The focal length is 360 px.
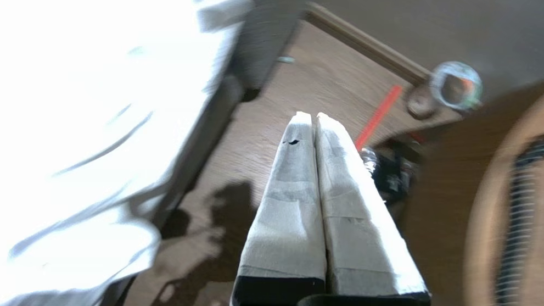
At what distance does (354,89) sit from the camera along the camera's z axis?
928 mm

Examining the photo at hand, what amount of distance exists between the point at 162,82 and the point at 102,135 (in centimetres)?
7.3

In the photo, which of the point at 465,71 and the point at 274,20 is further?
the point at 465,71

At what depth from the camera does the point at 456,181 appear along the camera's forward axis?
34.2 cm

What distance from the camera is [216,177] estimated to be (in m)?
0.91

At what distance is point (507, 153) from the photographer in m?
0.29

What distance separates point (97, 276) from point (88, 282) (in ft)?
0.04

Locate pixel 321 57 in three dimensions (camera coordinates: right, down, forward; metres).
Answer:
(0.133, -0.252, 0.932)

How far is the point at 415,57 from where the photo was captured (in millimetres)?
824

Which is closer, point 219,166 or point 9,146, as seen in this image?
point 9,146

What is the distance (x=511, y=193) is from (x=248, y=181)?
0.67 metres

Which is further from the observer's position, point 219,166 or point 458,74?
point 219,166

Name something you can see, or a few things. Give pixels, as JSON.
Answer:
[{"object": "clear bottle", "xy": [456, 85]}, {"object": "cord", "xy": [517, 215]}]

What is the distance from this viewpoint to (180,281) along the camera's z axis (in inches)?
34.94

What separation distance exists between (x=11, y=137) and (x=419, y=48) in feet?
2.53

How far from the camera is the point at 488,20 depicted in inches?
22.83

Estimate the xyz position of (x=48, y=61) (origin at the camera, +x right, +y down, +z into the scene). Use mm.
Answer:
(-160, -65, 255)

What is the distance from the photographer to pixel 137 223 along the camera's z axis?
0.38 meters
